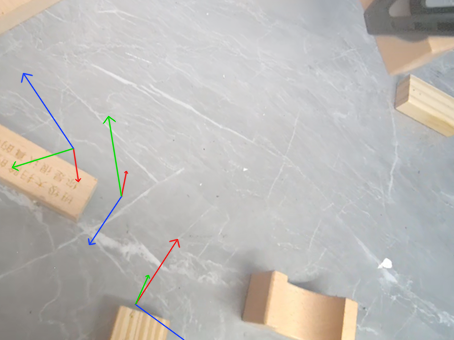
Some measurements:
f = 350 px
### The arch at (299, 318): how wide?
0.030 m

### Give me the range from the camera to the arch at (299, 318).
0.219 m

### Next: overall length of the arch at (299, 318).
0.066 m

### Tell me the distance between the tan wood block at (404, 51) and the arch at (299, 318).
0.169 m

